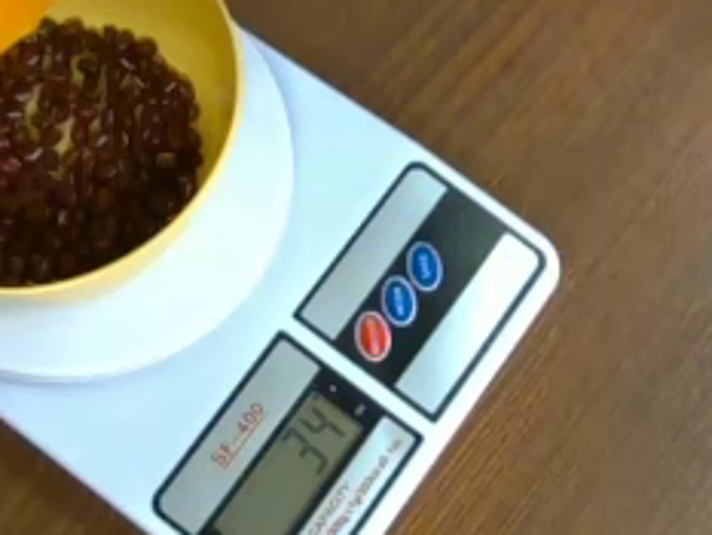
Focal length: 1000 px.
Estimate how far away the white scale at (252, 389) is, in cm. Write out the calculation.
Real size ~ 15.1 cm
Edge pixels: (64, 466), (341, 97)
Size in pixels = sqrt((341 - 64)**2 + (466 - 97)**2) = 461 px
Distance = focal length * real size / size in pixels = 1000 * 15.1 / 461 = 32.8 cm
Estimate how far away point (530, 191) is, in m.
0.35
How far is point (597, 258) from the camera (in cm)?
34.3
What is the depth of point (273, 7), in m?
0.37
